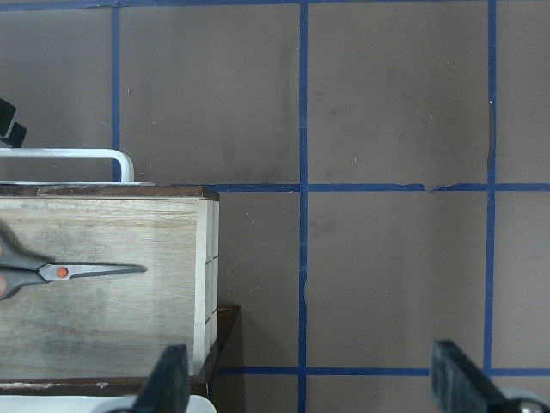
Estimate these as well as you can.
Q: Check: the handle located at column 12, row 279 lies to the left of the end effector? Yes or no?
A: yes
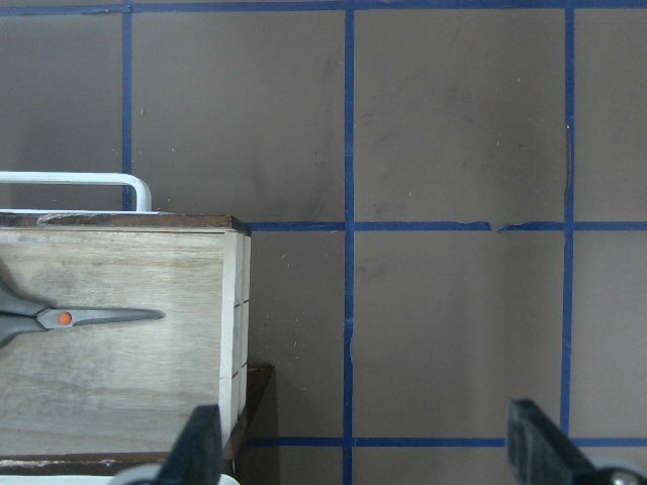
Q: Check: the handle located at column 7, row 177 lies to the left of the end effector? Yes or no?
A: yes
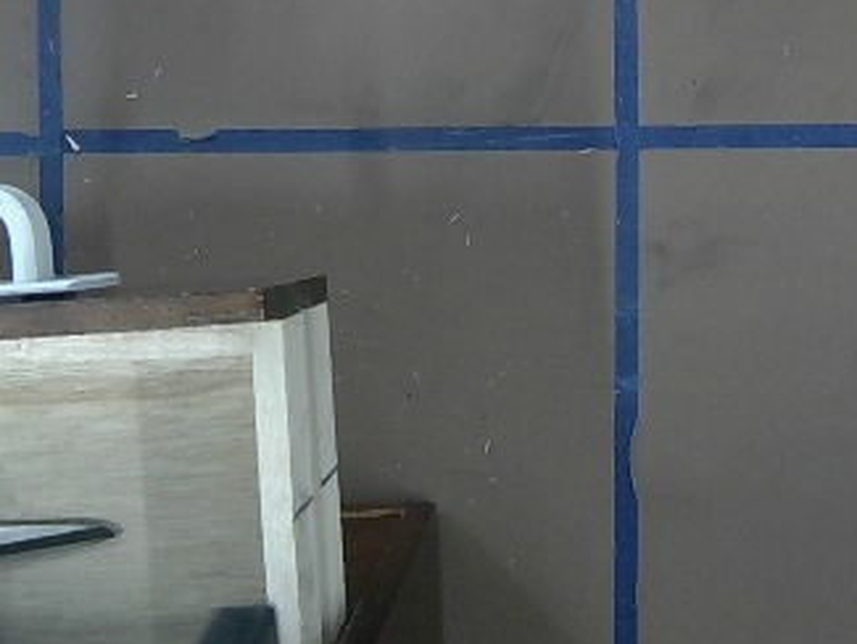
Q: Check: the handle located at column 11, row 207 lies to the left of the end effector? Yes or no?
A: yes
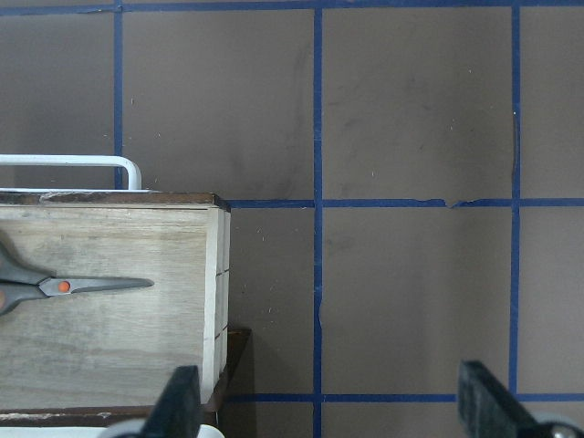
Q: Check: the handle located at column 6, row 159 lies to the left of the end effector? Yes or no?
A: yes
